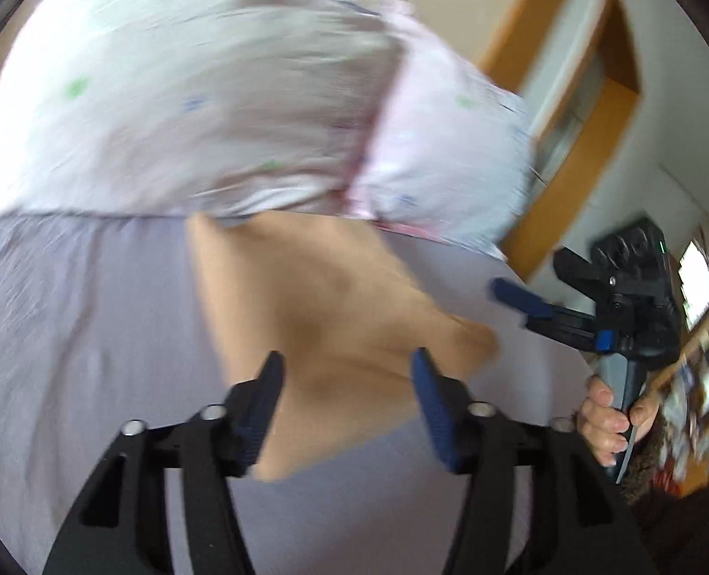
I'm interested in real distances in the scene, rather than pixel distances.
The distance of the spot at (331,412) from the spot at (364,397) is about 25 millimetres.
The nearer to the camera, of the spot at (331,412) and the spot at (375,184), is the spot at (331,412).
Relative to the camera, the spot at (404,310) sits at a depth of 257 millimetres.
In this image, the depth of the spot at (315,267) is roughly 254 millimetres.
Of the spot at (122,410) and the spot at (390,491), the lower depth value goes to the spot at (122,410).
